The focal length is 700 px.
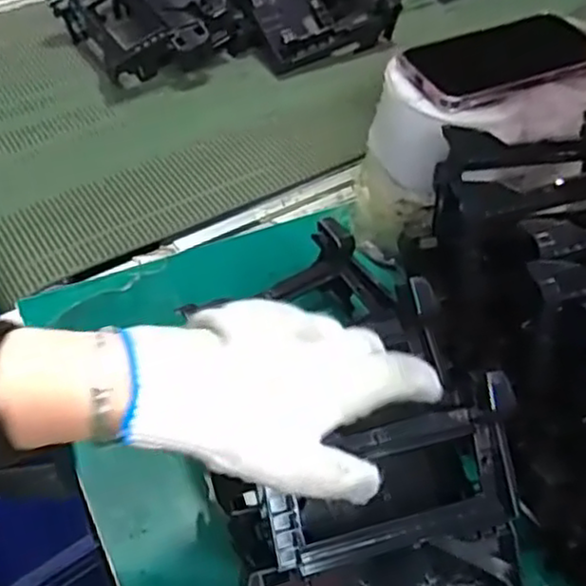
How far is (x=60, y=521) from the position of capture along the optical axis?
37.33 inches

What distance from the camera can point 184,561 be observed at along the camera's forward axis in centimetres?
47.1

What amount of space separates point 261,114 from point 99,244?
0.891 ft

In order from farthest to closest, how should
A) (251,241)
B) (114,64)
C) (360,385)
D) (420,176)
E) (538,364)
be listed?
(114,64), (251,241), (420,176), (538,364), (360,385)

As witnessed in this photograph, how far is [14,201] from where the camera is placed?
0.737 metres

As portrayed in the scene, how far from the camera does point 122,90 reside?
0.858m

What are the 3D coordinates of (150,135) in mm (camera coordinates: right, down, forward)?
(-164, -177, 811)

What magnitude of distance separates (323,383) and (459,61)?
0.375m

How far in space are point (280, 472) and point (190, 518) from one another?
185 millimetres

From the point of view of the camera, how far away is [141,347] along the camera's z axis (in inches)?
13.21

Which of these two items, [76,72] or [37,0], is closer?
[76,72]

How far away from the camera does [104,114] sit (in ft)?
2.715

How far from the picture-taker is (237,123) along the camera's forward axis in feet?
2.748

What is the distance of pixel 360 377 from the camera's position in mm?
360

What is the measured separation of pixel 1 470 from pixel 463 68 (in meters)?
0.482

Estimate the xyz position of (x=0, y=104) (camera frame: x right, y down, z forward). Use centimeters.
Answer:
(-35.6, -22.6, 85.5)

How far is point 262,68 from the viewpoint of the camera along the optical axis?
0.897 meters

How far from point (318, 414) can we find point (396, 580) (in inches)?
5.99

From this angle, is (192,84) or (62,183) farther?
(192,84)

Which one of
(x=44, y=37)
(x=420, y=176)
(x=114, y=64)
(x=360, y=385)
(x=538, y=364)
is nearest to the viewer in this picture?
(x=360, y=385)

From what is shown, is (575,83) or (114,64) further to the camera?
(114,64)

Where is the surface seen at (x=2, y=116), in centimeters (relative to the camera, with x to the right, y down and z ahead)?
(-34.6, -20.8, 83.5)

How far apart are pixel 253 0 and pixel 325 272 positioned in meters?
0.450
